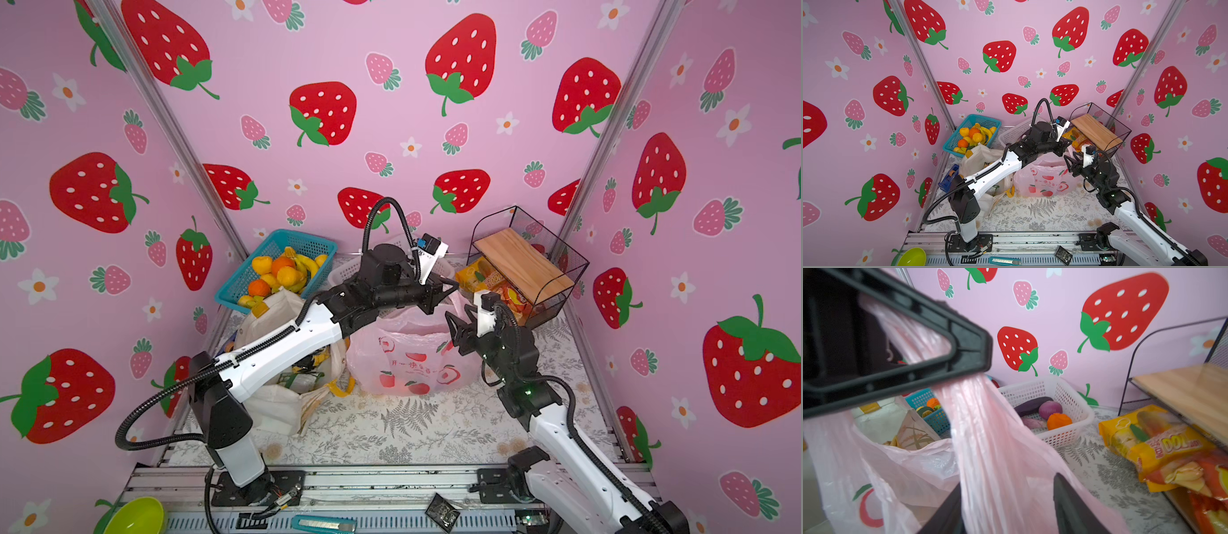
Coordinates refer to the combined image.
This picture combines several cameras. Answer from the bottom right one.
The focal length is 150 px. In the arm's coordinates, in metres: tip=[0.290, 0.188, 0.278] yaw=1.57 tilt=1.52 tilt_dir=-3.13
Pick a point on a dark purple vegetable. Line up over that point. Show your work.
Dark purple vegetable: at (1032, 406)
Spot straight below the gripper: (1011, 482)
Offset right in the picture ≈ 0.037 m
Offset up in the picture ≈ 0.385 m
Picture right, in the arm's axes = (cos(yaw), sin(yaw)) = (cos(1.57), sin(1.57)) = (0.001, 1.000)
Picture up, in the arm's axes = (-sin(yaw), cos(yaw)) = (-1.000, 0.001)
Move = offset right × picture right + offset up × picture up = 0.037 × (0.001, 1.000) + 0.385 × (-1.000, 0.001) = (-0.385, 0.037) m
Goal = tip + move = (0.290, 0.188) + (-0.385, 0.037) = (-0.095, 0.225) m
Distance to move = √((-0.385)² + 0.037²) = 0.387 m
Lined up to begin with (within 0.02 m)? 0.387 ≥ 0.02, so no
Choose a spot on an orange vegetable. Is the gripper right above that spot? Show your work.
Orange vegetable: at (1059, 421)
Spot straight below the gripper: (1011, 482)
Offset right in the picture ≈ 0.098 m
Offset up in the picture ≈ 0.267 m
Picture right, in the arm's axes = (cos(yaw), sin(yaw)) = (cos(1.57), sin(1.57)) = (0.001, 1.000)
Picture up, in the arm's axes = (-sin(yaw), cos(yaw)) = (-1.000, 0.001)
Move = offset right × picture right + offset up × picture up = 0.098 × (0.001, 1.000) + 0.267 × (-1.000, 0.001) = (-0.267, 0.098) m
Goal = tip + move = (0.290, 0.188) + (-0.267, 0.098) = (0.023, 0.286) m
Distance to move = √((-0.267)² + 0.098²) = 0.284 m
Lined up (within 0.02 m)? 0.284 ≥ 0.02, so no
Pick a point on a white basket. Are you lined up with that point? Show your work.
White basket: at (1067, 396)
Spot straight below the gripper: (1011, 482)
Offset right in the picture ≈ 0.144 m
Offset up in the picture ≈ 0.338 m
Picture right, in the arm's axes = (cos(yaw), sin(yaw)) = (cos(1.57), sin(1.57)) = (0.001, 1.000)
Picture up, in the arm's axes = (-sin(yaw), cos(yaw)) = (-1.000, 0.001)
Move = offset right × picture right + offset up × picture up = 0.144 × (0.001, 1.000) + 0.338 × (-1.000, 0.001) = (-0.338, 0.144) m
Goal = tip + move = (0.290, 0.188) + (-0.338, 0.144) = (-0.048, 0.332) m
Distance to move = √((-0.338)² + 0.144²) = 0.367 m
Lined up (within 0.02 m)? 0.367 ≥ 0.02, so no
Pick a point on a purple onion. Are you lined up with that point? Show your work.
Purple onion: at (1050, 409)
Spot straight below the gripper: (1011, 482)
Offset right in the picture ≈ 0.085 m
Offset up in the picture ≈ 0.324 m
Picture right, in the arm's axes = (cos(yaw), sin(yaw)) = (cos(1.57), sin(1.57)) = (0.001, 1.000)
Picture up, in the arm's axes = (-sin(yaw), cos(yaw)) = (-1.000, 0.001)
Move = offset right × picture right + offset up × picture up = 0.085 × (0.001, 1.000) + 0.324 × (-1.000, 0.001) = (-0.324, 0.085) m
Goal = tip + move = (0.290, 0.188) + (-0.324, 0.085) = (-0.034, 0.273) m
Distance to move = √((-0.324)² + 0.085²) = 0.335 m
Lined up (within 0.02 m)? 0.335 ≥ 0.02, so no
